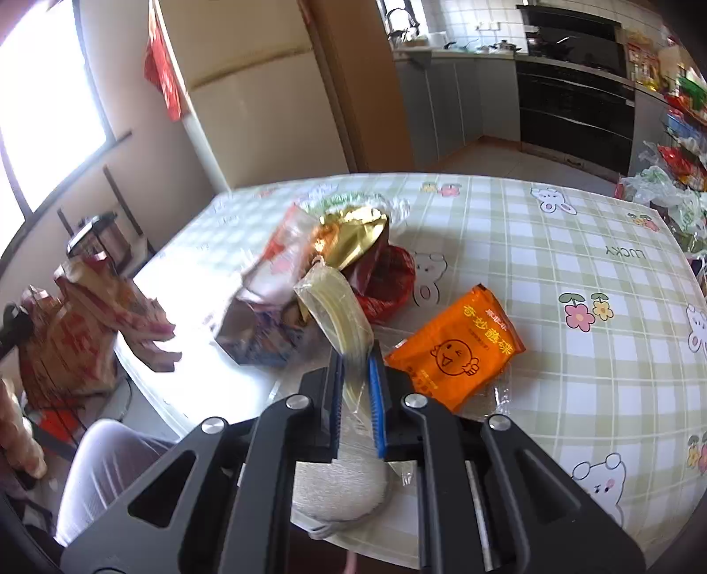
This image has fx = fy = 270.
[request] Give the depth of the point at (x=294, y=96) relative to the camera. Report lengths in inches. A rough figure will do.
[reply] 29
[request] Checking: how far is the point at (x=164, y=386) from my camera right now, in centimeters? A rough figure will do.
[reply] 28
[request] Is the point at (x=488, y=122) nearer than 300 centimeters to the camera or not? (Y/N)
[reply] Y
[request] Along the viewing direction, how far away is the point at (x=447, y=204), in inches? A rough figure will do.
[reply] 16
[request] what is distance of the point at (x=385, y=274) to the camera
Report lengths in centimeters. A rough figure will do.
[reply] 26
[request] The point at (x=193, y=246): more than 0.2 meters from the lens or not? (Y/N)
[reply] Y
